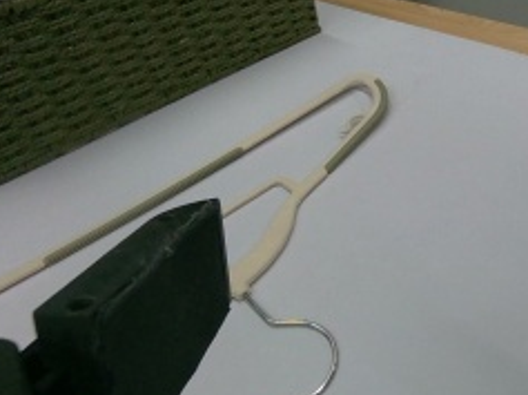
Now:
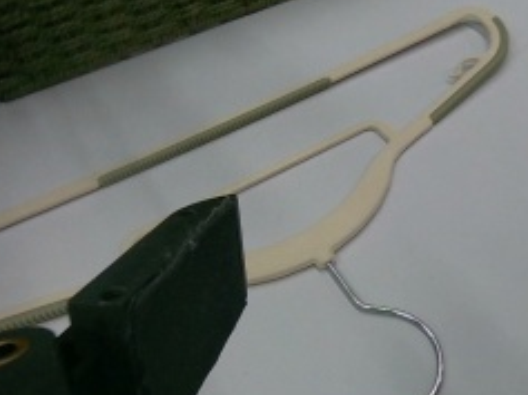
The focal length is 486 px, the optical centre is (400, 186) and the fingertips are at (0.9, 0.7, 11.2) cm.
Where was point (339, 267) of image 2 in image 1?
[253, 296]
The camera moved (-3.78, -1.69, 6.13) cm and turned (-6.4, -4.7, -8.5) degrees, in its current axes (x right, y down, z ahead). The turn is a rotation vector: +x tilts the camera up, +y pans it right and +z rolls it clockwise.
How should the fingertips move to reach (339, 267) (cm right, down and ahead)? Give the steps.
In image 1: (253, 296)
Lens distortion: small
Corrected for the turn = (253, 296) rotated by (6.4, 4.7, 8.5) degrees = (287, 220)
Shift in x = 287 − 339 = -52 px
Pixels from centre = 287 − 400 = -113 px
Depth = (focal length × move right − pixels from centre × move ahead) ÷ shift = (486 × (-3.78) − (-113) × 6.13) ÷ (-52) = (-1837.08 − (-692.69)) ÷ (-52) = -1144.39 ÷ (-52) = 22.0 cm
Right of the camera = (x − centre x) × depth ÷ focal length = (339 − 400) × 22.0 ÷ 486 = -2.8 cm
Down from the camera = (y − centre y) × depth ÷ focal length = (267 − 186) × 22.0 ÷ 486 = 3.7 cm
From the fingertips = (right, down, depth) − fingertips = (-2.8, 3.7, 22.0) − (0.9, 0.7, 11.2) = (-3.7, 3.0, 10.8) cm
Between the fingers? no
